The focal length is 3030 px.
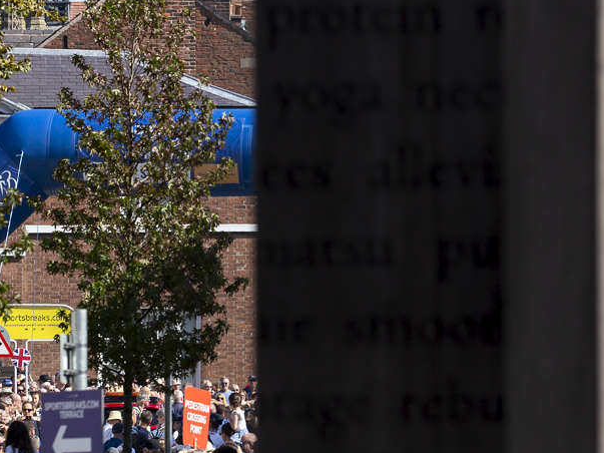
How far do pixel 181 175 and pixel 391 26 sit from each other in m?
43.2

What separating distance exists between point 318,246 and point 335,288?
0.06 meters

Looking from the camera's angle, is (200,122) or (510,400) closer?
(510,400)

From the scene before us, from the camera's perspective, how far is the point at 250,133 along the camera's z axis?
5414cm

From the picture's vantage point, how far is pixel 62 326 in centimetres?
4706

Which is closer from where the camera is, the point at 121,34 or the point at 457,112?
the point at 457,112

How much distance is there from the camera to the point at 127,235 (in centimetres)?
4607

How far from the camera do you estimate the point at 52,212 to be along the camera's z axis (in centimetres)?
4509

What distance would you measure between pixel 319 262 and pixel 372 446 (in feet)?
0.85

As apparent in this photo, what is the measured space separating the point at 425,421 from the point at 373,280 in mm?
203

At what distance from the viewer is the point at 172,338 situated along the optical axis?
44.1m

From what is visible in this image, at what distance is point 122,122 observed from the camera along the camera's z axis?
47.7 meters

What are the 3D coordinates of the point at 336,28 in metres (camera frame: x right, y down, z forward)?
(0.05, -0.27, 4.11)

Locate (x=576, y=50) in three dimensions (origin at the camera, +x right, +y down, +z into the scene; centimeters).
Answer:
(34, -22, 381)

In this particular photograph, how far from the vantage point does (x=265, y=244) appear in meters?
4.14

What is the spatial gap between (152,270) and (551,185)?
41.2m

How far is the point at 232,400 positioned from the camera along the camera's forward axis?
50502 millimetres

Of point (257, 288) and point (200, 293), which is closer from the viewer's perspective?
point (257, 288)

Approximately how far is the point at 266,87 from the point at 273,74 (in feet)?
0.07

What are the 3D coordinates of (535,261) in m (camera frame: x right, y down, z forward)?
(0.30, 0.04, 3.86)

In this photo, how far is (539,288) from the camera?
384cm
